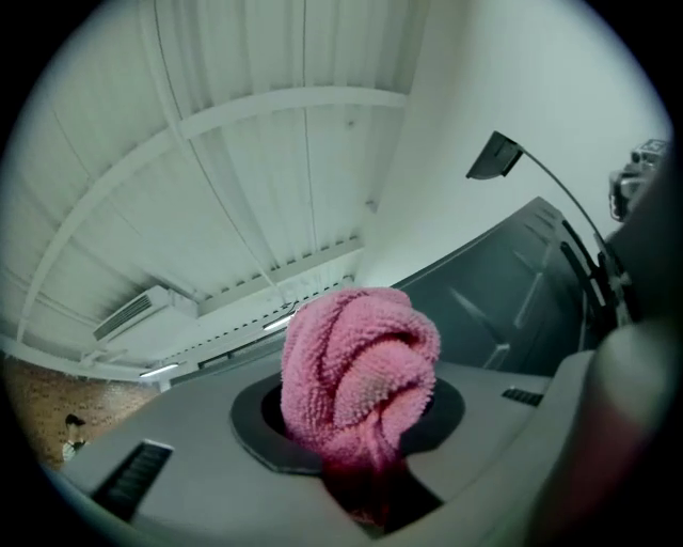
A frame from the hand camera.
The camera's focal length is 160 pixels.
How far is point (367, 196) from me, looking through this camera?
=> Around 1.70 meters
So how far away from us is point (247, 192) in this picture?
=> Around 1.02 meters
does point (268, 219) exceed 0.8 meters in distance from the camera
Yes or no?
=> Yes
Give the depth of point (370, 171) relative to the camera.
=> Around 1.43 meters
